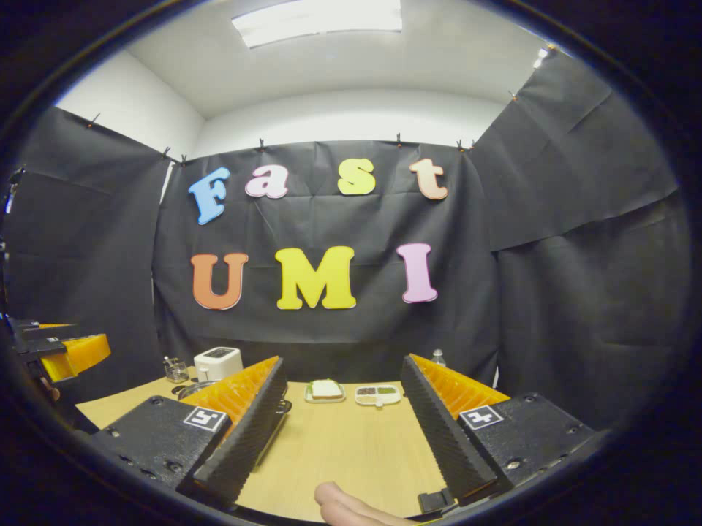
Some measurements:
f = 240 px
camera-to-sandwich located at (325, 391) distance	73.6 cm
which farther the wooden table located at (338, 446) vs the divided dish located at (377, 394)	the divided dish
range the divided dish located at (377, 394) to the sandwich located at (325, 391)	19.3 cm
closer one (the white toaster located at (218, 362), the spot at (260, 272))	the white toaster located at (218, 362)
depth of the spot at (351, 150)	122.5 cm
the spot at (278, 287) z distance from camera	104.6 cm
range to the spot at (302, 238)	110.8 cm
